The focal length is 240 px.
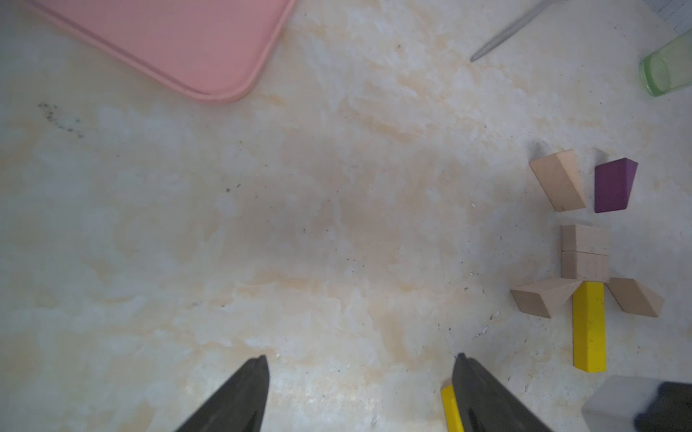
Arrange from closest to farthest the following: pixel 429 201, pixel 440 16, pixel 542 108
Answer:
pixel 429 201 < pixel 440 16 < pixel 542 108

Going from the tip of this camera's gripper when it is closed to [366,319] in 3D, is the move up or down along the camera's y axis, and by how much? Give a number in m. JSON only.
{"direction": "down", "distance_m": 0.022}

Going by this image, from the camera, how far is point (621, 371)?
28.3cm

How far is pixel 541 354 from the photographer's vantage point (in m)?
0.246

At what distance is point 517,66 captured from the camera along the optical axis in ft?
0.885

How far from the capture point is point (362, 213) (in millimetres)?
198

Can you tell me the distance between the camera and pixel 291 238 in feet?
0.588

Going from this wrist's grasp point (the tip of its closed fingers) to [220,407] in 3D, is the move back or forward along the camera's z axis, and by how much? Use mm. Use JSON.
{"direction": "back", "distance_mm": 30}

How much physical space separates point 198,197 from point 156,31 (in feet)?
0.348

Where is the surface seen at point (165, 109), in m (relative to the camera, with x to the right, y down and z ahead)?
(-0.122, -0.070, 0.160)

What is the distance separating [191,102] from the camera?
165mm

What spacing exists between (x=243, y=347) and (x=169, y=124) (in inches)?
5.84

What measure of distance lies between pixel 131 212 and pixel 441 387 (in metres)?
0.262

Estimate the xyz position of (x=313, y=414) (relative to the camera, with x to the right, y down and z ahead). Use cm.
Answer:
(-2.6, 12.9, 17.4)

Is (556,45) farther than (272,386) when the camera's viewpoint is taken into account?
Yes

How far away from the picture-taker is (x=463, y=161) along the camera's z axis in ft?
0.772

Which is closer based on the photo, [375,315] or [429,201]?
[375,315]

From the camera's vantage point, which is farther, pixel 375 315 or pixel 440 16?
pixel 440 16

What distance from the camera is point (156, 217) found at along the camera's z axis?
0.154 metres

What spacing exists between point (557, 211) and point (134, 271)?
1.256ft

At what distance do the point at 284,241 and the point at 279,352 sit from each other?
73 mm

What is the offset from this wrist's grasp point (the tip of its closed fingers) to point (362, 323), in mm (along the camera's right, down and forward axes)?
(10, 24, 96)

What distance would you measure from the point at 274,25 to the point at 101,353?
234 millimetres

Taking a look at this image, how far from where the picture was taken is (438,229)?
0.220 m

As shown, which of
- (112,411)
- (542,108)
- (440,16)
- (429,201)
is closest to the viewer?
(112,411)

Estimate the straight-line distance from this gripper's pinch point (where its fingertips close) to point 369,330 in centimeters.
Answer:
10.2

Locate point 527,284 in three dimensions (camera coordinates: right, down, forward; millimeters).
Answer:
(181, 60, 248)
